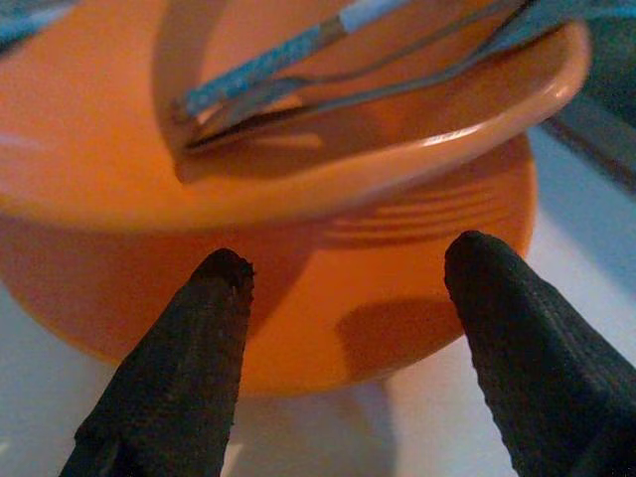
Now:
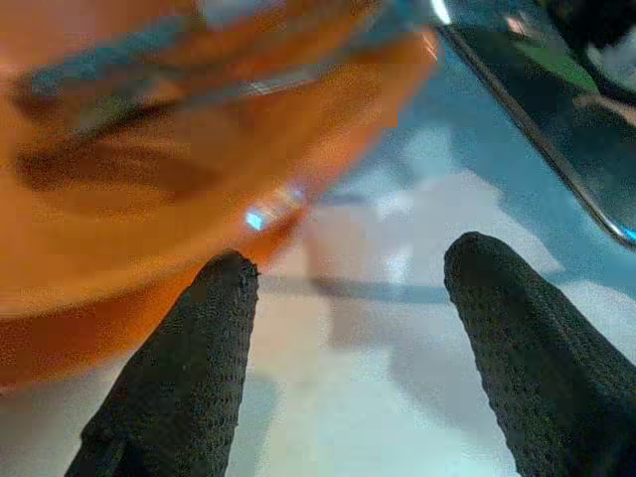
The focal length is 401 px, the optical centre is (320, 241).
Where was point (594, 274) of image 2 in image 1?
out of view
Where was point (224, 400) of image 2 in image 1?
on the gripper
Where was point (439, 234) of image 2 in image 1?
out of view
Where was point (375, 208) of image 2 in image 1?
out of view
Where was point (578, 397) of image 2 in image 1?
on the gripper
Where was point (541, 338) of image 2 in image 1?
on the gripper
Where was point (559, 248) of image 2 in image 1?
out of view
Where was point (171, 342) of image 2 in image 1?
on the gripper
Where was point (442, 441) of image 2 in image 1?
out of view
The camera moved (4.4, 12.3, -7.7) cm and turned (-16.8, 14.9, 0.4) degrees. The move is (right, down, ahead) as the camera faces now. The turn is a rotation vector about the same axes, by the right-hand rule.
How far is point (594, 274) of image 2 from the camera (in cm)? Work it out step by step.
In image 1: out of view, so can't triangulate
Depth ≈ 17.0 cm
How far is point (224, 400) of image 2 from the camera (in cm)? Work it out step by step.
In image 1: it moves with the camera, so can't triangulate
Depth ≈ 7.3 cm
